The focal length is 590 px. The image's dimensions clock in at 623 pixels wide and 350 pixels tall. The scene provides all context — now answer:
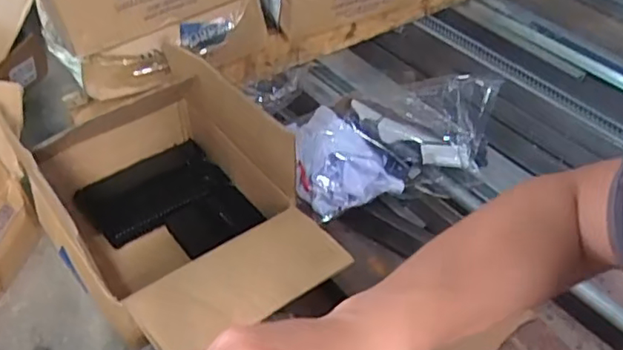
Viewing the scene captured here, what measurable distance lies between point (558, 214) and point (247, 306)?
398 millimetres

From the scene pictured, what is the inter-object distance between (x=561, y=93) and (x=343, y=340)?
3.177ft

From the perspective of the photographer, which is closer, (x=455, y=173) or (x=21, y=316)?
(x=21, y=316)

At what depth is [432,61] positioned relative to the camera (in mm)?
1226

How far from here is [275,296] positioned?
2.330 feet

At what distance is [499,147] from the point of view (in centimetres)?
103.2

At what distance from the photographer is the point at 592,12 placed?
1521mm

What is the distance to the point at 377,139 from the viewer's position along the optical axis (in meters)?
0.930

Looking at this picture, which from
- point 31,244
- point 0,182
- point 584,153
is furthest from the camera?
point 584,153

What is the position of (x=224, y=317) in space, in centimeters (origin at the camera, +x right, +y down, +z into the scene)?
(-10.2, 16.5, 68.4)

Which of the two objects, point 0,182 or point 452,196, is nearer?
point 0,182

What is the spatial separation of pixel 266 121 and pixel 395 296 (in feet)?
1.403

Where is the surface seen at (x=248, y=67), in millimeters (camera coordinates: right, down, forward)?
(-113, -195, 1050)

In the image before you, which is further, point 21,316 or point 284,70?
point 284,70

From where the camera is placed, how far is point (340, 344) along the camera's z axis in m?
0.330

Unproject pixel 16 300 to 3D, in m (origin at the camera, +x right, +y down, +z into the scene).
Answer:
(-0.441, 0.188, 0.863)

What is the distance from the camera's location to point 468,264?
0.402 meters

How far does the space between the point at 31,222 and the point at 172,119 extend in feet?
0.918

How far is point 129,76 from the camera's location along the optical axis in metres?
0.904

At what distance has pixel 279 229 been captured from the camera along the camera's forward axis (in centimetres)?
79.2

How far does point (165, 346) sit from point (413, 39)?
84.6 cm

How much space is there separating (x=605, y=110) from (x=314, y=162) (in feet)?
1.937

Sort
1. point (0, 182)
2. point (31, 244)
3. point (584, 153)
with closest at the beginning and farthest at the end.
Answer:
point (0, 182) < point (31, 244) < point (584, 153)
